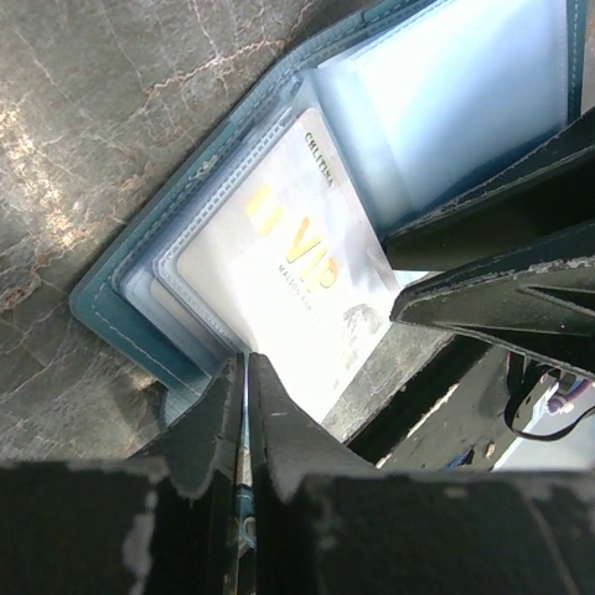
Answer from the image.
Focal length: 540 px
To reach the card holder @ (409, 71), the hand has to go right.
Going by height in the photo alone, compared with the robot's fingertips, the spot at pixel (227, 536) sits lower.
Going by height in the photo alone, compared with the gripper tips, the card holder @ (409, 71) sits higher.
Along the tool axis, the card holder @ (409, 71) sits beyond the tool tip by 7 centimeters.
